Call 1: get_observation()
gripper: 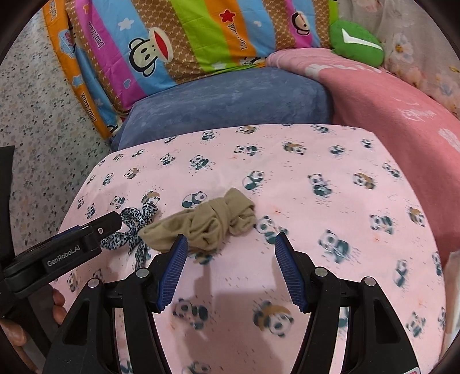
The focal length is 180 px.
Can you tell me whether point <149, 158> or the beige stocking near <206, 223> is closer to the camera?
The beige stocking near <206, 223>

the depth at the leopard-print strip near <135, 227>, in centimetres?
Approx. 18.9 cm

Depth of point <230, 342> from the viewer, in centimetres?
Approx. 11.4 cm

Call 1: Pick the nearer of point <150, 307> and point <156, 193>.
Point <150, 307>

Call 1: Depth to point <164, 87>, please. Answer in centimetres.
Approx. 65.5 cm

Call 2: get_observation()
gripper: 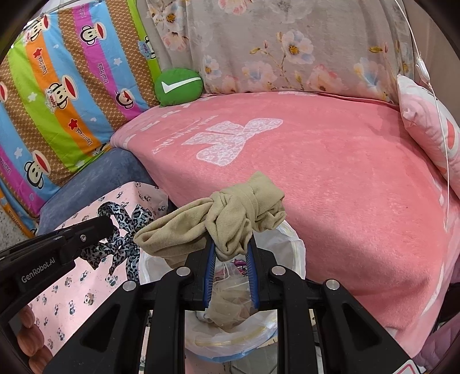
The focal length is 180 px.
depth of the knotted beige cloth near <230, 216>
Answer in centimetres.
Approx. 10.7 cm

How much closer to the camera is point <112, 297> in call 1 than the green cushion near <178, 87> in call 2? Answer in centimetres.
96.3 cm

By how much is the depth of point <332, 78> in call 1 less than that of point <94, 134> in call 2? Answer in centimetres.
41.1 cm

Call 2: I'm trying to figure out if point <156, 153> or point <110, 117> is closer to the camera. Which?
Point <156, 153>

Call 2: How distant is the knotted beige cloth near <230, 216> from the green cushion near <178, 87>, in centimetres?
Approx. 123.2 cm

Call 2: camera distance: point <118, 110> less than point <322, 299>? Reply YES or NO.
NO

